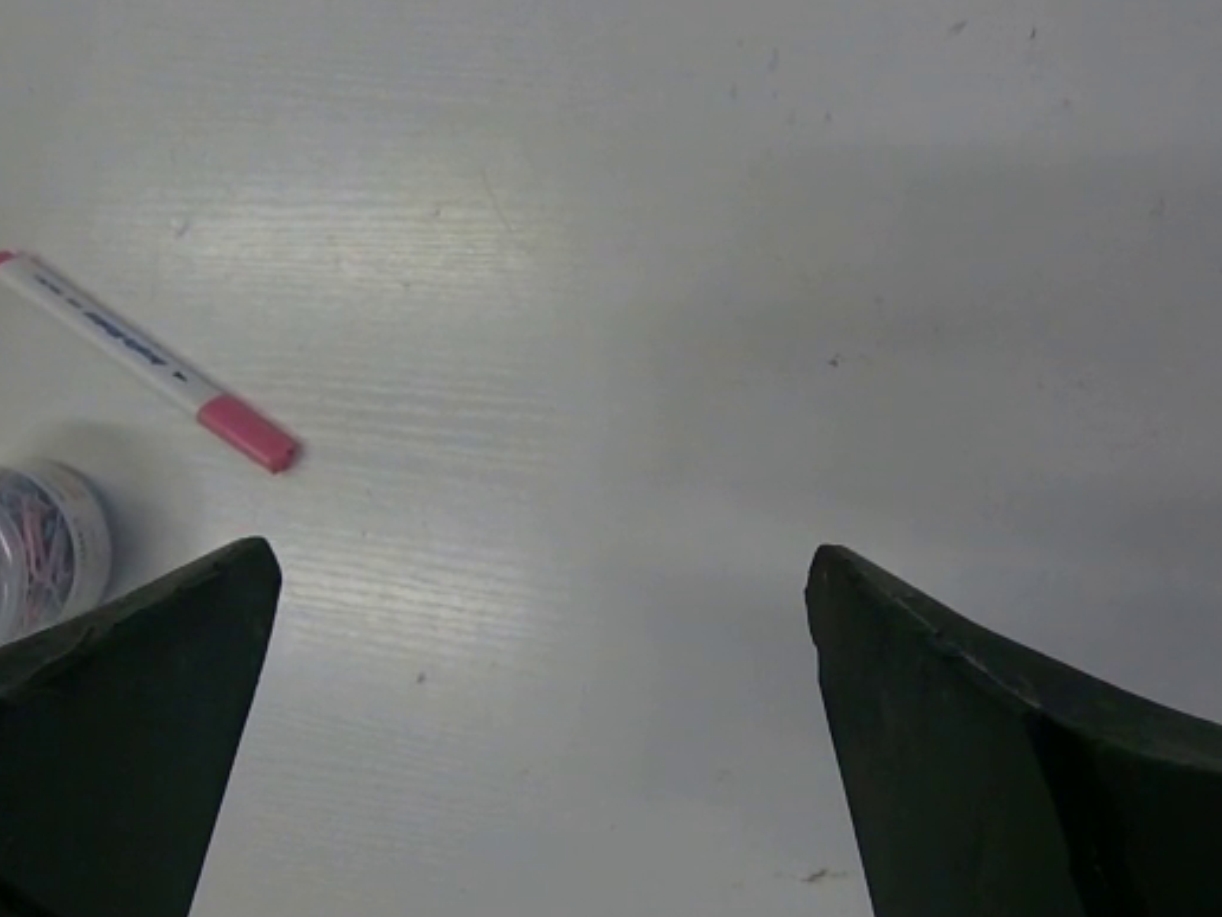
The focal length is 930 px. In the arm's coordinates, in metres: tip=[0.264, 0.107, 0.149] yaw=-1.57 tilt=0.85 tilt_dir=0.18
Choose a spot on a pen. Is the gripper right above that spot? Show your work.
Pen: pixel (22, 273)
Spot straight below the gripper: (656, 487)
Offset right in the image ≈ -0.212 m
Offset up in the image ≈ 0.071 m
Image right, in the arm's axes = (cos(yaw), sin(yaw)) = (cos(-1.57), sin(-1.57)) = (0.001, -1.000)
Image up, in the arm's axes = (-sin(yaw), cos(yaw)) = (1.000, 0.001)
Move = offset right × image right + offset up × image up = -0.212 × (0.001, -1.000) + 0.071 × (1.000, 0.001) = (0.071, 0.212) m
New position = tip + move = (0.264, 0.107) + (0.071, 0.212) = (0.335, 0.319) m
Length of the move = √(0.071² + 0.212²) = 0.224 m
Lined up (within 0.02 m)? 0.224 ≥ 0.02, so no
